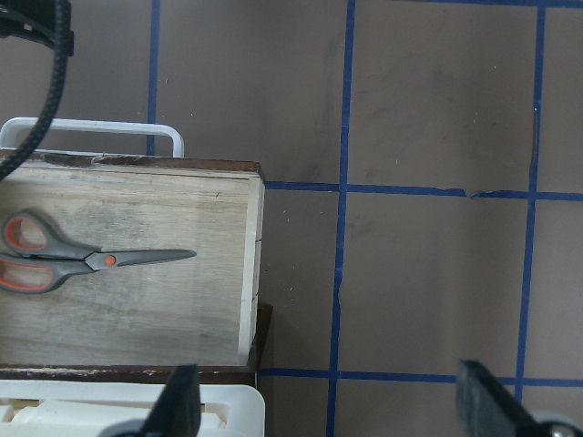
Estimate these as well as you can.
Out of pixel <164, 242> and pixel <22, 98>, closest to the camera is pixel <164, 242>.
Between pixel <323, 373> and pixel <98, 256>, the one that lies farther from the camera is pixel <323, 373>.
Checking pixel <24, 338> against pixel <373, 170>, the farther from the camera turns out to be pixel <373, 170>.
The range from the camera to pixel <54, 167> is 38 cm.
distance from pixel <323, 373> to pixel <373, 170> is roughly 27 cm
